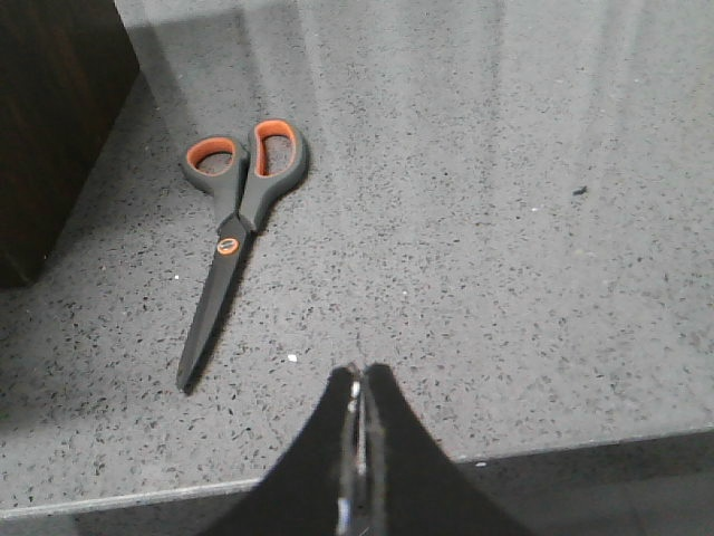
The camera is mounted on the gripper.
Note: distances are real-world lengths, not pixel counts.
The Euclidean distance from pixel (273,173) to pixel (245,59) measures 17.6 cm.
Depth-wise, pixel (152,131) exceeds pixel (283,439) by 18.3 cm.
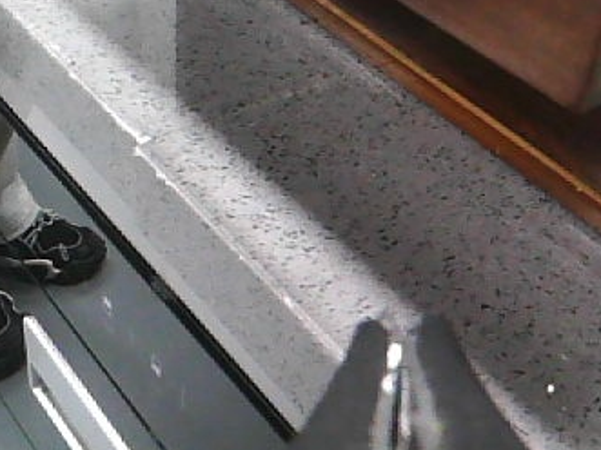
The Euclidean distance from pixel (376,24) to pixel (89,51) measures 12.3 cm.
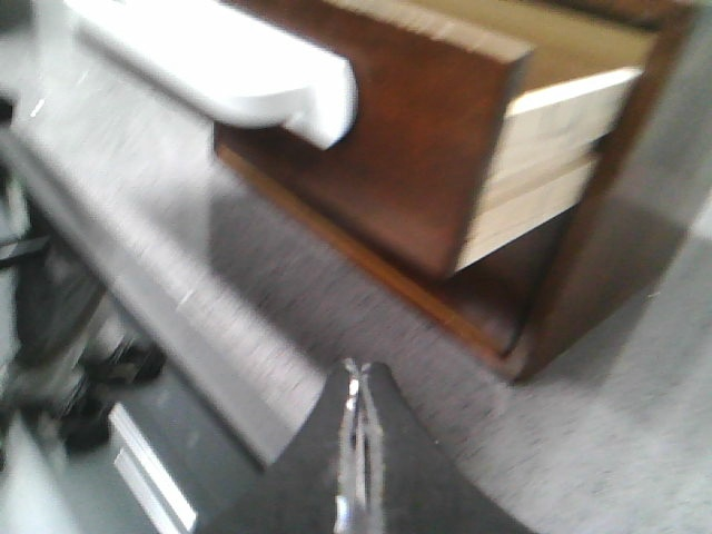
The Euclidean distance from pixel (673,427) to pixel (563,145) measures 19.8 cm.
